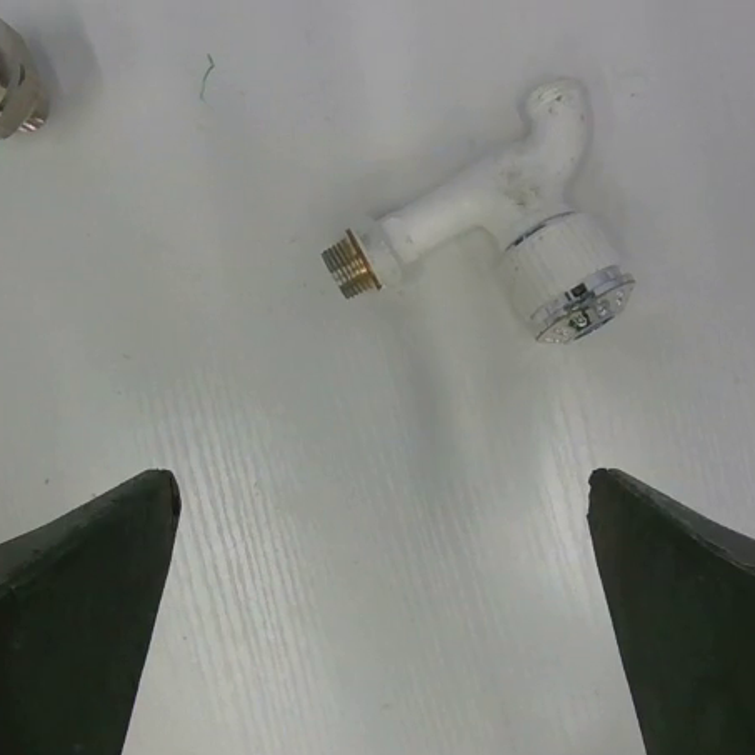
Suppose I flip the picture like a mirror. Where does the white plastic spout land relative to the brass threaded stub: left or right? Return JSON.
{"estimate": "left"}
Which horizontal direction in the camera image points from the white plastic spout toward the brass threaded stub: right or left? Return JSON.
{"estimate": "left"}
